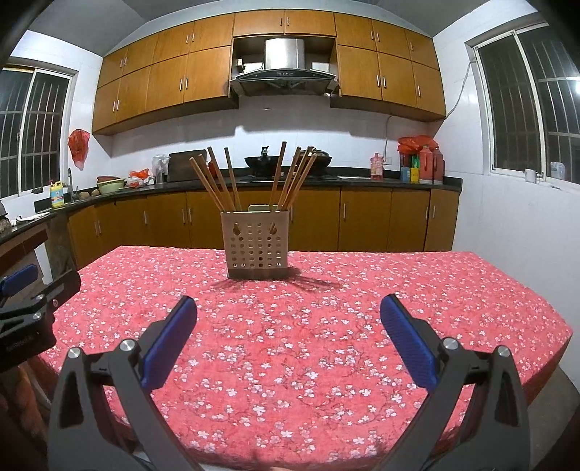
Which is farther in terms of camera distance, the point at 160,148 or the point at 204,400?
the point at 160,148

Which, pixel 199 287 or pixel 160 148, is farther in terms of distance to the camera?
pixel 160 148

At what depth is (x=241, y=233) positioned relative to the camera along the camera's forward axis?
0.43 m

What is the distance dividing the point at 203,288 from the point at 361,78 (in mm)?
1963

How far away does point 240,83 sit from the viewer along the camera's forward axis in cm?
148.2

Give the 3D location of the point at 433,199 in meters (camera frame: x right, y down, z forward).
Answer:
(1.208, -0.310, 1.577)

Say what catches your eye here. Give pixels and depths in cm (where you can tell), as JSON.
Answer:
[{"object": "chopsticks", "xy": [290, 181]}, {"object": "perforated holder", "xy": [258, 246], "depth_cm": 44.0}, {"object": "worktop", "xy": [435, 290], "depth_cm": 38.6}]

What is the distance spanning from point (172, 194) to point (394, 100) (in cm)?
201.3

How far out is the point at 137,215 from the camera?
155.1cm

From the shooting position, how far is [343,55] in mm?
1410

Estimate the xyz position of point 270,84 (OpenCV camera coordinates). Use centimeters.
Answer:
(-16.1, -128.2, 155.8)

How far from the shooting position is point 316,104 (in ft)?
6.16

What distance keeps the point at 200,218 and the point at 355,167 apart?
4.913 feet

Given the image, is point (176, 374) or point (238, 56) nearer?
point (176, 374)

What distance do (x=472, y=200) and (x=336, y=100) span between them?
148.6 centimetres

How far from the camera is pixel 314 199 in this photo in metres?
1.57

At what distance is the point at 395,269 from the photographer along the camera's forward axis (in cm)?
49.6

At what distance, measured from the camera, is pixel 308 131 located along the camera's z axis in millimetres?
1952
